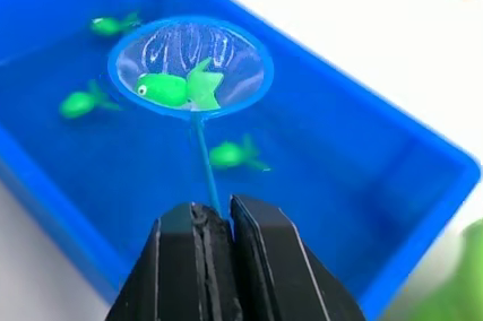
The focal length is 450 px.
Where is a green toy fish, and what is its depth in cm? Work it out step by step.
Position in the image: (166, 89)
Edges: (139, 78), (219, 85)
Size in pixels = sqrt((219 - 139)**2 + (85 - 78)**2) = 80 px
Physical size ~ 3.6 cm
Depth = focal length * physical size / size in pixels = 450 * 3.6 / 80 = 20.2 cm
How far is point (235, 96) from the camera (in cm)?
20.0
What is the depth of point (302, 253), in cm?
7.0
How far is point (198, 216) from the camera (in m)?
0.081
